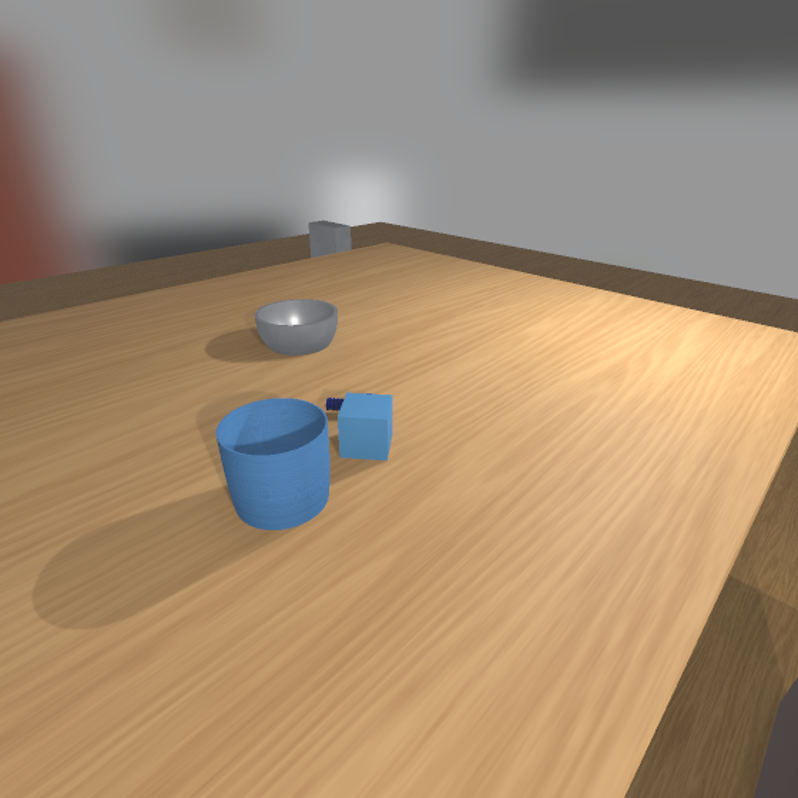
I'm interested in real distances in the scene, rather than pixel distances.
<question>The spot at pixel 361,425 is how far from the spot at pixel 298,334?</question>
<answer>about 0.265 m</answer>
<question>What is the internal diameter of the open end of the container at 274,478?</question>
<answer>about 0.089 m</answer>
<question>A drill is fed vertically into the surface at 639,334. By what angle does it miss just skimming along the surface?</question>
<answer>about 90°</answer>
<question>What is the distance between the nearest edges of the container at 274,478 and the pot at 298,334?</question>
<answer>about 0.259 m</answer>
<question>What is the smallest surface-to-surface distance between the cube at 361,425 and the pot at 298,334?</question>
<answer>about 0.209 m</answer>
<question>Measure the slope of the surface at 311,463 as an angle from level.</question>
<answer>about 89°</answer>
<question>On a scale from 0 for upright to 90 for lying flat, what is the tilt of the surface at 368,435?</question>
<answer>about 0°</answer>
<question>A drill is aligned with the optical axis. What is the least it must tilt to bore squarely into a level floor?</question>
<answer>about 61°</answer>
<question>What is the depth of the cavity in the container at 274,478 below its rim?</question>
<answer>about 0.077 m</answer>
